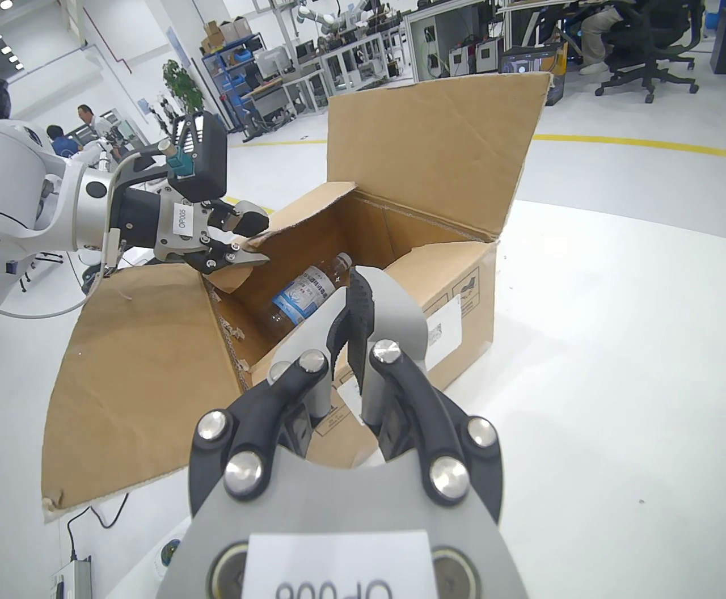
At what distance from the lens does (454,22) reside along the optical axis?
2694 millimetres

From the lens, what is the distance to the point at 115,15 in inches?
167.08

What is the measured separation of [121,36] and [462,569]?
25.260ft

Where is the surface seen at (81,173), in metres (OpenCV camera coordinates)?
(-0.223, -0.096, 0.211)

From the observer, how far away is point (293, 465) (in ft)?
0.20

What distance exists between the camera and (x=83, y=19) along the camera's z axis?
416.4cm

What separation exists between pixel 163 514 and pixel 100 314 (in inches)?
43.77

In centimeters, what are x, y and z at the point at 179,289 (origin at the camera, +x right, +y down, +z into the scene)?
(-18.8, 0.0, 29.3)

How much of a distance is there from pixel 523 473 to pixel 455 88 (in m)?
0.35

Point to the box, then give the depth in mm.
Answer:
[431,169], 261 mm

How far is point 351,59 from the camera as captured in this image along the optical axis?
4.22 metres

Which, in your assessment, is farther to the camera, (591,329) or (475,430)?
(591,329)

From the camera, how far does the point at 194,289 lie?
29.6 centimetres

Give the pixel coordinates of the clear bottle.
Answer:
(308, 292)

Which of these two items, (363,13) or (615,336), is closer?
(615,336)

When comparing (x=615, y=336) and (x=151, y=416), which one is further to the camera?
(x=615, y=336)

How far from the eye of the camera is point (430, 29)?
278.2 cm

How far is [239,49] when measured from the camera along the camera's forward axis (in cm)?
428.6

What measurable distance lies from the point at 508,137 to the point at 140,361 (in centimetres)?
33.3
